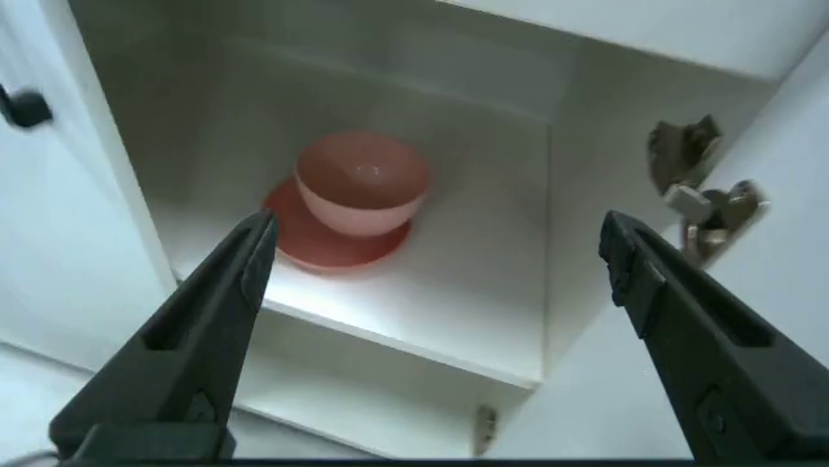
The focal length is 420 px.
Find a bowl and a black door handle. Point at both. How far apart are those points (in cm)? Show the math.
Bowl: at (360, 173), depth: about 49.3 cm
Black door handle: at (23, 108), depth: about 25.9 cm
Difference in the image plane: about 18.6 cm
Depth difference = 49.3 - 25.9 = 23.4 cm
Total distance = sqrt(difference in the image plane^2 + depth difference^2) = sqrt(18.6^2 + 23.4^2) = 29.9 cm
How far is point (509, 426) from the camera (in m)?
0.44
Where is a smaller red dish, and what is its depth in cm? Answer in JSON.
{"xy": [327, 252], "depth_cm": 42.7}
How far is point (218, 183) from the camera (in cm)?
48.7
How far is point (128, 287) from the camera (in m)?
0.40
